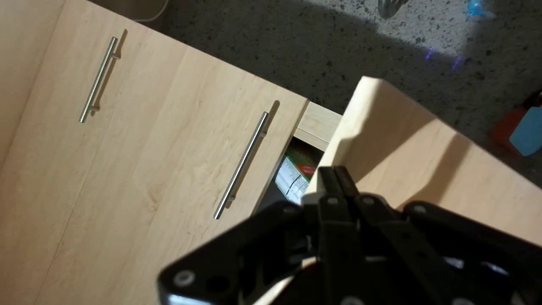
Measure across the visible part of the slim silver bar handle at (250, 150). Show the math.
Physical size: about 20.6 cm
Opposite edges: (217, 219), (268, 114)
Size in pixels = sqrt((268 - 217)^2 + (219 - 114)^2) = 117 px
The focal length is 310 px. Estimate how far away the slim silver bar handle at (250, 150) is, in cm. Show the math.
Distance from the camera = focal length * physical size / size in pixels = 310 * 20.6 / 117 = 54.6 cm
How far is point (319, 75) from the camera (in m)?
0.843
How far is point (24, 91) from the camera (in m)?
0.786
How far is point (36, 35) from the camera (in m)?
0.756
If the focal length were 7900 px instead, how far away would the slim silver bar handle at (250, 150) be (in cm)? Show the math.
Distance from the camera = focal length * physical size / size in pixels = 7900 * 20.6 / 117 = 1390.9 cm
